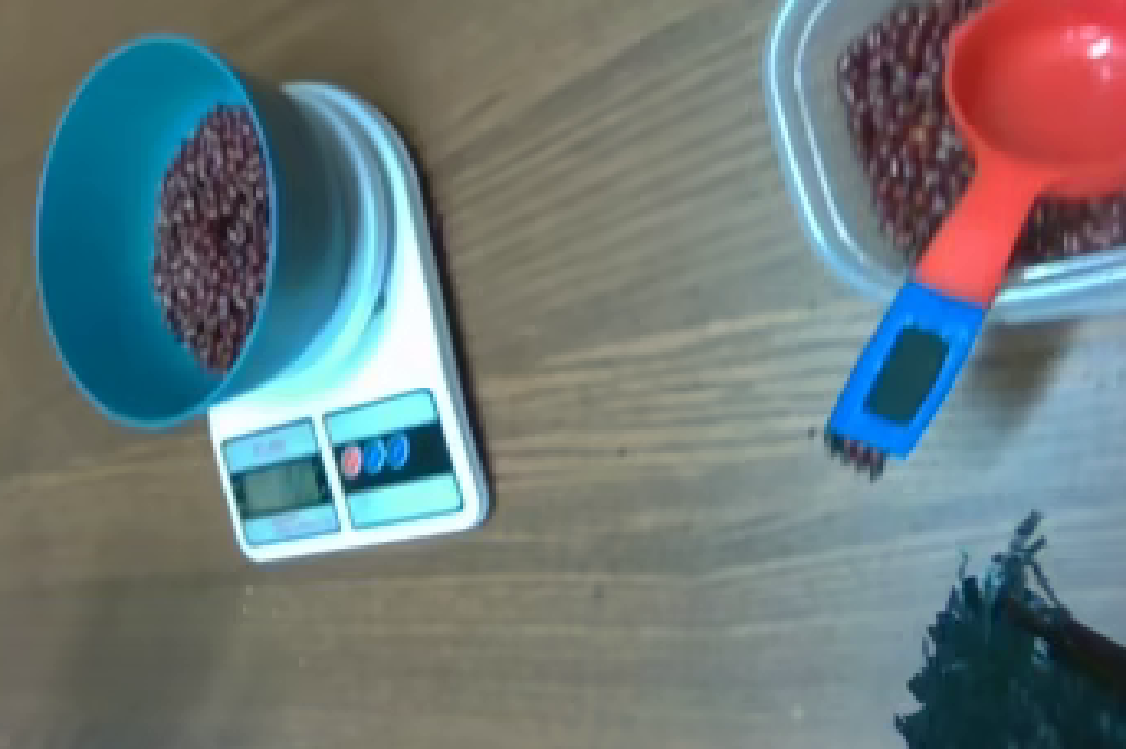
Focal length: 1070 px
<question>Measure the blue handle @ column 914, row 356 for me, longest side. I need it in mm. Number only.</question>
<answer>45</answer>
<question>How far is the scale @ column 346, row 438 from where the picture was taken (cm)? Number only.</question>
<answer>49.1</answer>
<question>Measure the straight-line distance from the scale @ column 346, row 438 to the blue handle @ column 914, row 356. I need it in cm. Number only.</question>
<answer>27.6</answer>
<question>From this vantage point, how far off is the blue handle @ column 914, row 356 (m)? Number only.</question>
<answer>0.277</answer>
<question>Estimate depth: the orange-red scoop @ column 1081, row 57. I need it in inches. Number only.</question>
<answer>12.0</answer>
